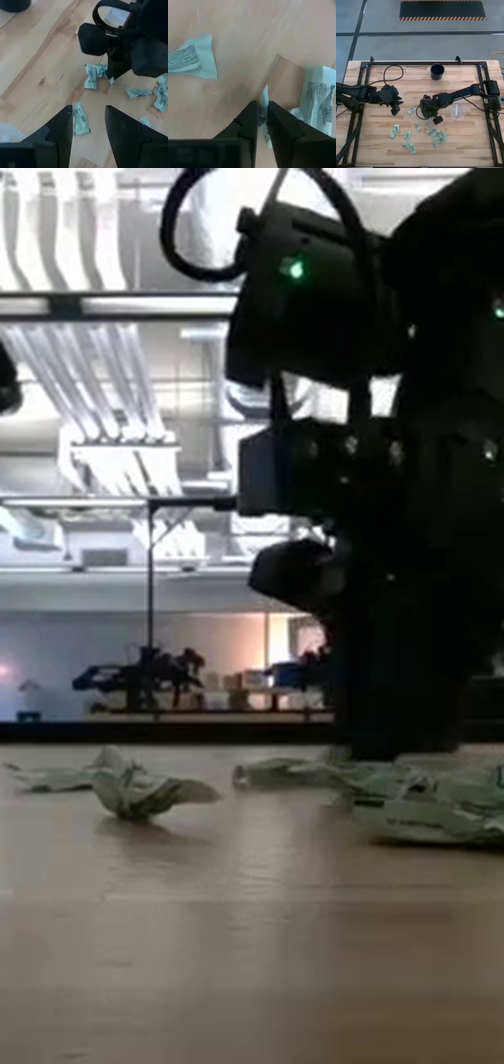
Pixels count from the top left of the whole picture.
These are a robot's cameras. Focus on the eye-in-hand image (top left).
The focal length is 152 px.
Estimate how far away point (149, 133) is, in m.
0.065
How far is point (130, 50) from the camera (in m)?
0.229
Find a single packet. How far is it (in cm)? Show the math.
Position in the image: (80, 118)
Edge pixels: (76, 102), (82, 134)
Span in pixels = √((82 - 76)² + (134 - 102)²) = 33 px
Real span ≈ 6.0 cm
Depth = focal length · real span / span in pixels = 152 · 6.0 / 33 = 27.6 cm
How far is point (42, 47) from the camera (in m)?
0.333
